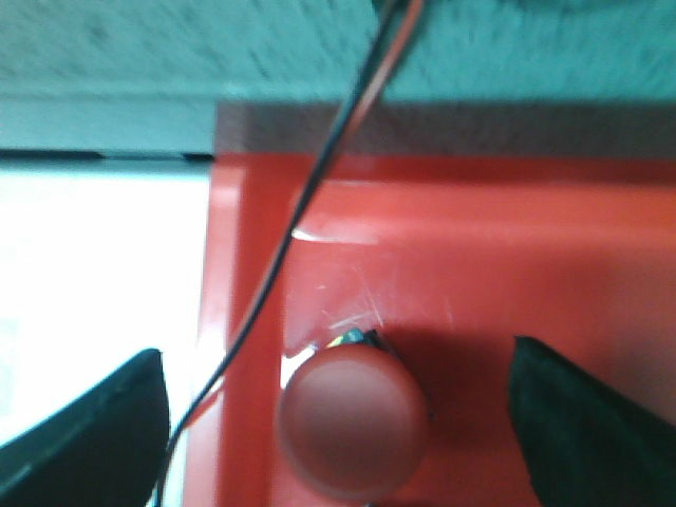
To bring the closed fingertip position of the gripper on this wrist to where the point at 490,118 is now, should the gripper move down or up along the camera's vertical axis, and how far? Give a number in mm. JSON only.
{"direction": "up", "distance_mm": 61}

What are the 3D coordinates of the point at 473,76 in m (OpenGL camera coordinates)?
(0.030, 0.036, -0.114)

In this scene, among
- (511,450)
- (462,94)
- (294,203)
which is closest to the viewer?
(462,94)

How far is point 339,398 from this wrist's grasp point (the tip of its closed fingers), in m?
0.011

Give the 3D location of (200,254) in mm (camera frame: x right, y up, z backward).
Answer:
(-57, -5, -221)

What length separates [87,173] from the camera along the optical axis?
234 millimetres

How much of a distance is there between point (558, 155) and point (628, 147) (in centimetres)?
1.7

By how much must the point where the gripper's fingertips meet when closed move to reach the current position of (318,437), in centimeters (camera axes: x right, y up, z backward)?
(-0.7, -1.5, -0.9)

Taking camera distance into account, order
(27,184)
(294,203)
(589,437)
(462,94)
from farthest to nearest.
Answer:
(27,184) → (294,203) → (462,94) → (589,437)

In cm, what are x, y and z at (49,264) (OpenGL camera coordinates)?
(-12.5, -1.0, -23.1)

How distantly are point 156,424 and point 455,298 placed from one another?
0.409 ft

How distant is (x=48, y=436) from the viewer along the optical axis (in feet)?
0.258

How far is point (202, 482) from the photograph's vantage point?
6.90 inches

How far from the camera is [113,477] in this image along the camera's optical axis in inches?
3.51

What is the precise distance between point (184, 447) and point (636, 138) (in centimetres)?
17.9

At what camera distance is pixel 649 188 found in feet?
0.629

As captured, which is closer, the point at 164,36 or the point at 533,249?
the point at 164,36

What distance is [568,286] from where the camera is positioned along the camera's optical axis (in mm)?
193

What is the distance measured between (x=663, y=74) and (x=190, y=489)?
0.586 ft

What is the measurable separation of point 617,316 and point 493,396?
53 mm

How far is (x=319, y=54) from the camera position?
12.0 cm

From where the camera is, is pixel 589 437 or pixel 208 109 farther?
pixel 208 109

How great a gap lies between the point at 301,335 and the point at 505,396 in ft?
0.260

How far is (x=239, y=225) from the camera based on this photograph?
0.188 meters

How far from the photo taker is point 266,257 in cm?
19.8

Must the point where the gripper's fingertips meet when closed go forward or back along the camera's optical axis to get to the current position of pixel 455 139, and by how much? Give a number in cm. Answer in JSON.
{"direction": "forward", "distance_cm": 2.3}

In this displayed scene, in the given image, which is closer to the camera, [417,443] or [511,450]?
[417,443]
